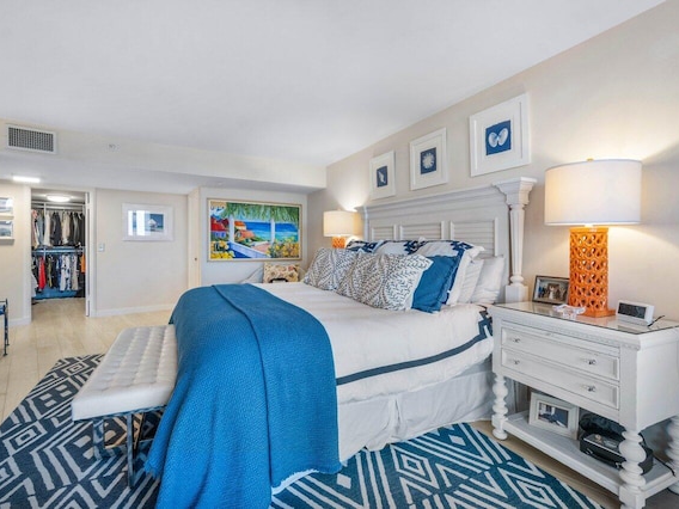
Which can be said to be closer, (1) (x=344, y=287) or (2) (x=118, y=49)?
(2) (x=118, y=49)

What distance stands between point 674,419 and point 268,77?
2.95 m

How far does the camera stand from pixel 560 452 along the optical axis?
5.66 feet

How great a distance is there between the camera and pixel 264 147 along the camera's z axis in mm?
4034

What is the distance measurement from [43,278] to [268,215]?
468cm

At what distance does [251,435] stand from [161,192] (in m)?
5.31

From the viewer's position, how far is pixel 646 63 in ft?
5.90

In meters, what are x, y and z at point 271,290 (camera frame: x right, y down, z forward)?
(-0.57, 0.31, 2.90)

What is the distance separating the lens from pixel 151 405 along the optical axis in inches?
58.3

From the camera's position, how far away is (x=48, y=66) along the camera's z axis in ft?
7.21

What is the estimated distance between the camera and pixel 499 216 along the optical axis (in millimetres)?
2494

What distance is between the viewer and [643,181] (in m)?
1.82

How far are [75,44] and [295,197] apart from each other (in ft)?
11.6

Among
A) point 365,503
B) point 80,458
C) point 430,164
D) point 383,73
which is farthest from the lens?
point 430,164

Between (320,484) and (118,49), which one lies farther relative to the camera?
(118,49)

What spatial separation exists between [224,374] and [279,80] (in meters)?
2.04

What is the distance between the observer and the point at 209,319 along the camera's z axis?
175 cm

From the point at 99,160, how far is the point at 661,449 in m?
4.85

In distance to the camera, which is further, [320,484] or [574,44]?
[574,44]

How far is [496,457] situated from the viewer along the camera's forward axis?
1.88m

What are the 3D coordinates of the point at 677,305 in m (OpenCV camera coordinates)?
(1.61, 0.24, 1.70)

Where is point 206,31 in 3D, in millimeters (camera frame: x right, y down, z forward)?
(-737, -1230, 1891)

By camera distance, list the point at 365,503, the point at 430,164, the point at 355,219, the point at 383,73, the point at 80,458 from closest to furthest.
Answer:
the point at 365,503, the point at 80,458, the point at 383,73, the point at 430,164, the point at 355,219
